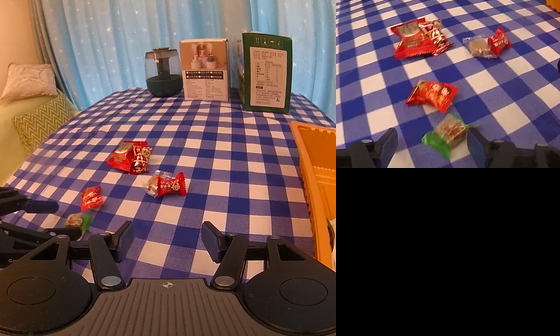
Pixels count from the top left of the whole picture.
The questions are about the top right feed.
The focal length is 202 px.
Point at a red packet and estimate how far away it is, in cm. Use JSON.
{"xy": [432, 96], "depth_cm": 18.3}
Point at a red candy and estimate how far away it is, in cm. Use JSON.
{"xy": [501, 41], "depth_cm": 23.2}
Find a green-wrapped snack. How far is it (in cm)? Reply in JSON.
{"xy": [448, 135], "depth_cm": 15.6}
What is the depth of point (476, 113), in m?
0.184
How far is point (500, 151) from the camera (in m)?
0.086
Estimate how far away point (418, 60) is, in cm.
24.7
